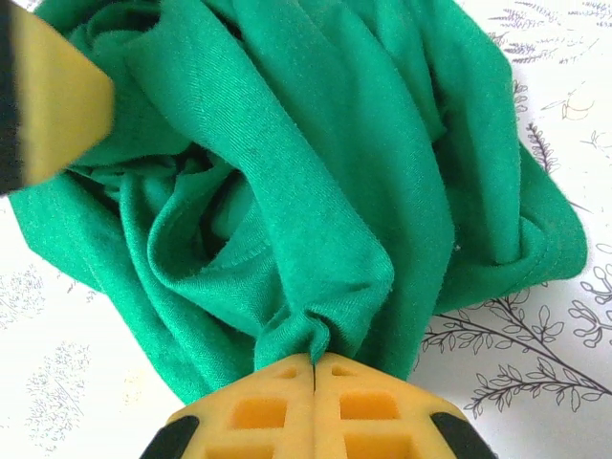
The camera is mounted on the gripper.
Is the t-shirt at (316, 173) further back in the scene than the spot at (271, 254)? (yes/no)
No
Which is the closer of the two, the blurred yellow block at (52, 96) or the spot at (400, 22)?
The blurred yellow block at (52, 96)
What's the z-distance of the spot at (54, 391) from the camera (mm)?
~218 mm
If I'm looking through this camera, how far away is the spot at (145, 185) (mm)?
~133 mm
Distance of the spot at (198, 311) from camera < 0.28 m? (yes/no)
Yes
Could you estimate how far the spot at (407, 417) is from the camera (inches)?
~2.4 in
